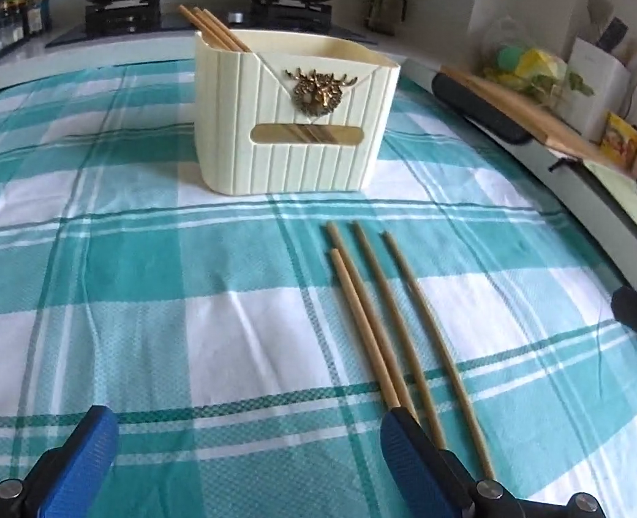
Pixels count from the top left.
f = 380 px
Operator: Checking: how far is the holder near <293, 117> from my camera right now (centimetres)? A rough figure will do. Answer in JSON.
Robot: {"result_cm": 28}
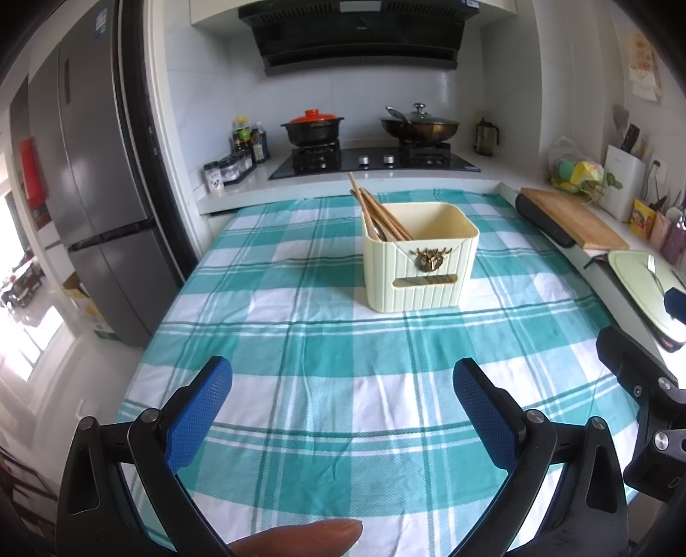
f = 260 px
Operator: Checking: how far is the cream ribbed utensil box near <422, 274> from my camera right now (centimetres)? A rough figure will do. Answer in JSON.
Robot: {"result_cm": 35}
